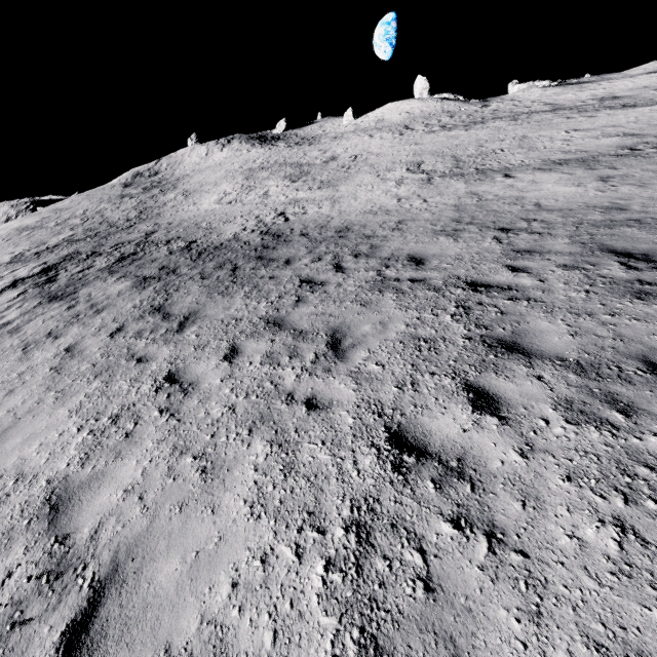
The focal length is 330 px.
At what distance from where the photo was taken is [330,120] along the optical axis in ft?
223

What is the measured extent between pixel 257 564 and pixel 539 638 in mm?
1983

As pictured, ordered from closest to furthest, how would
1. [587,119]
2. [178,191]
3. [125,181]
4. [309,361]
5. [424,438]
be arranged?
[424,438] → [309,361] → [587,119] → [178,191] → [125,181]

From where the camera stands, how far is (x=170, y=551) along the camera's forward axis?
2.95 metres

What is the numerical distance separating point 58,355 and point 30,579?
5.94 meters

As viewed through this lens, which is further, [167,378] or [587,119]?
[587,119]

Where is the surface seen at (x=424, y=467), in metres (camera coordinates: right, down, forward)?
(0.91, 1.32, 3.12)

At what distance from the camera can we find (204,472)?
3.65 metres

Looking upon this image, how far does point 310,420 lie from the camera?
4.01 meters

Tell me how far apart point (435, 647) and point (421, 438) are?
1.64 m

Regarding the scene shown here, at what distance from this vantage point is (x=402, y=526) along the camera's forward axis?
270 cm

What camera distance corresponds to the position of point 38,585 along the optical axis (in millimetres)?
2992

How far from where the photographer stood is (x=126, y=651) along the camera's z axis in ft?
7.82

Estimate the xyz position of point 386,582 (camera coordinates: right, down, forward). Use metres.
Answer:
(0.42, 1.84, 2.38)

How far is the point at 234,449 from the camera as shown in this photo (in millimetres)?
3869

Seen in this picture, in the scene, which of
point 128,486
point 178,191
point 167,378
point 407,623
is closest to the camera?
point 407,623

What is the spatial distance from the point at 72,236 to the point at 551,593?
36.1 m

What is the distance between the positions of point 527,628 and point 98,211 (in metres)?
47.2

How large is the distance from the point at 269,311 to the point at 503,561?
5.84m

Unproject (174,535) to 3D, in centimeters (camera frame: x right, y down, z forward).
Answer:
(-145, 194, 308)

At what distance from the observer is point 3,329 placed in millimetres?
10289

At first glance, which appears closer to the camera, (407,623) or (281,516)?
(407,623)
